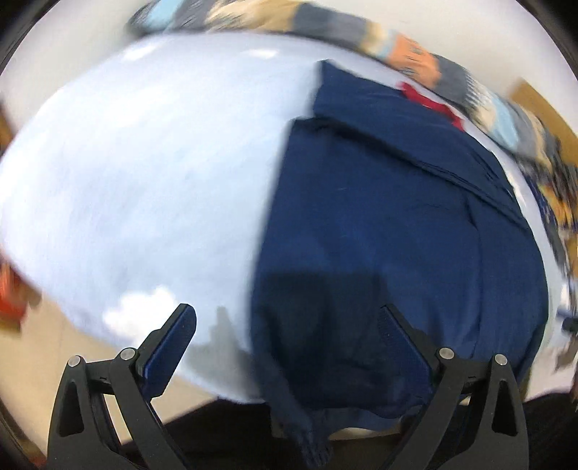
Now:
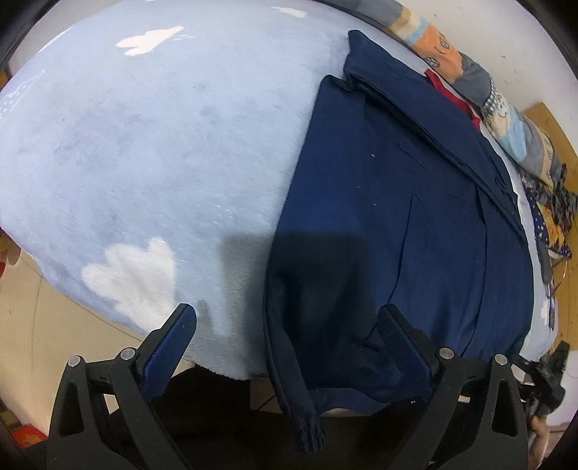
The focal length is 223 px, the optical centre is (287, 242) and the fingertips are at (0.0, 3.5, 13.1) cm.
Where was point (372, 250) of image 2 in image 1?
[346, 280]
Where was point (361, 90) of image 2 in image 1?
[327, 126]
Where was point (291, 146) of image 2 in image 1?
[264, 197]
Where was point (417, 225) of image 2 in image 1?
[394, 247]
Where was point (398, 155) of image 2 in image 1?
[369, 182]
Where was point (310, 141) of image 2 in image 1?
[281, 189]
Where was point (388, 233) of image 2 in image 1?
[361, 261]
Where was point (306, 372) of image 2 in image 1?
[298, 392]
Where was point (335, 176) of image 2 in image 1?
[303, 219]
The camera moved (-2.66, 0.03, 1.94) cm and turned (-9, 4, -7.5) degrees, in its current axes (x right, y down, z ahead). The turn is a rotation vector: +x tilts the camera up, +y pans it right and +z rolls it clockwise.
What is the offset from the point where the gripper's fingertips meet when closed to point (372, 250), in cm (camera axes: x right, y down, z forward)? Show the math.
Same point in image 1: (346, 280)
Lens distortion: small
Corrected for the turn = (346, 280) rotated by (9, -4, 7.5) degrees = (326, 251)
Parallax in x = 326 - 372 = -46 px
Pixels from centre = 326 - 287 = 39 px
Depth = (focal length * move right - pixels from centre * move ahead) / parallax = (223 * (-2.66) - 39 * 1.94) / (-46) = (-593.18 - 75.66) / (-46) = -668.84 / (-46) = 14.5 cm
Right of the camera: about 5.9 cm
Down from the camera: about 0.6 cm
From the fingertips = (right, down, depth) - fingertips = (5.9, 0.6, 14.5) - (0.0, 3.5, 13.1) = (5.9, -2.9, 1.4) cm
Between the fingers? no
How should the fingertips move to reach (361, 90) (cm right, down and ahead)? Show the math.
Same point in image 1: (327, 126)
Lens distortion: too large to triangulate
Depth: about 17.9 cm
Right of the camera: about 7.6 cm
Down from the camera: about -15.4 cm
From the fingertips = (right, down, depth) - fingertips = (7.6, -15.4, 17.9) - (0.0, 3.5, 13.1) = (7.6, -18.9, 4.8) cm
Between the fingers? no
